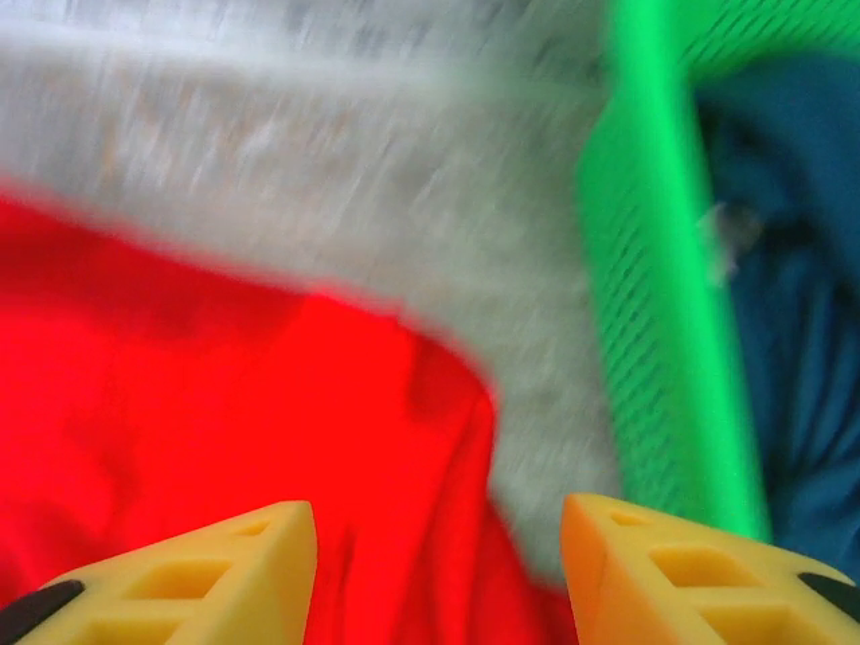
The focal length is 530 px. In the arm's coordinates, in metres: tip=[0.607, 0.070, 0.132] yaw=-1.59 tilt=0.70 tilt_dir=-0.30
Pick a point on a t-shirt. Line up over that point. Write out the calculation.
T-shirt: pixel (242, 417)
Where the gripper would land: (376, 486)
Gap right in the image ≈ -0.046 m
Gap up in the image ≈ 0.024 m
Image right, in the arm's axes = (cos(yaw), sin(yaw)) = (cos(-1.59), sin(-1.59)) = (-0.019, -1.000)
Image up, in the arm's axes = (-sin(yaw), cos(yaw)) = (1.000, -0.019)
Move = gap right × image right + gap up × image up = -0.046 × (-0.019, -1.000) + 0.024 × (1.000, -0.019) = (0.025, 0.046) m
New position = tip + move = (0.607, 0.070) + (0.025, 0.046) = (0.632, 0.116) m
Length of the move = √(0.025² + 0.046²) = 0.052 m
Lined up to begin with (within 0.02 m)? 0.052 ≥ 0.02, so no
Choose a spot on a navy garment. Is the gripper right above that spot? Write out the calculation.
Navy garment: pixel (793, 282)
Where the gripper would land: (376, 486)
Gap right in the image ≈ 0.131 m
Gap up in the image ≈ 0.063 m
Image right, in the arm's axes = (cos(yaw), sin(yaw)) = (cos(-1.59), sin(-1.59)) = (-0.019, -1.000)
Image up, in the arm's axes = (-sin(yaw), cos(yaw)) = (1.000, -0.019)
Move = gap right × image right + gap up × image up = 0.131 × (-0.019, -1.000) + 0.063 × (1.000, -0.019) = (0.061, -0.132) m
New position = tip + move = (0.607, 0.070) + (0.061, -0.132) = (0.668, -0.062) m
Length of the move = √(0.061² + (-0.132)²) = 0.145 m
Lined up (within 0.02 m)? 0.145 ≥ 0.02, so no
